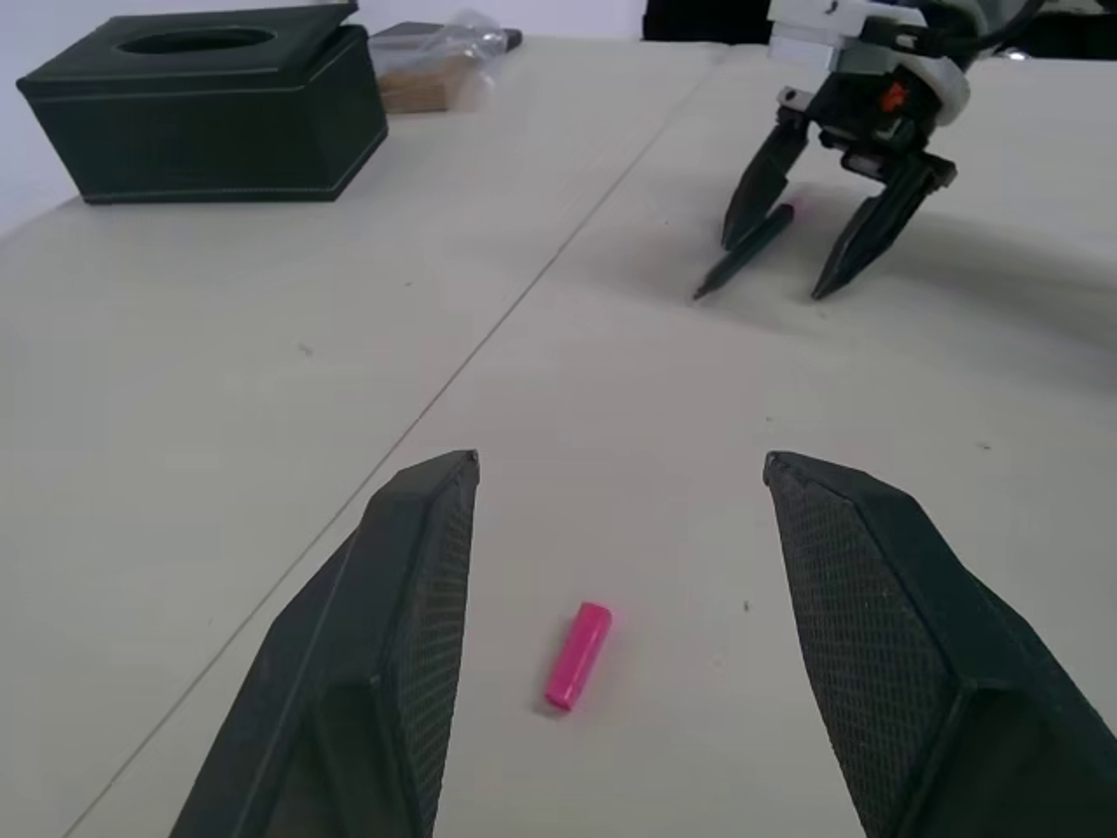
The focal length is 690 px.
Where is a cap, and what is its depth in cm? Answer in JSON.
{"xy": [576, 653], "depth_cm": 20.7}
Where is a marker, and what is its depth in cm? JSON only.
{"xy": [747, 254], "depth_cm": 35.7}
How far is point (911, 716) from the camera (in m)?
0.063
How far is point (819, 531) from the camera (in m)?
0.085
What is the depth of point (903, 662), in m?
0.065
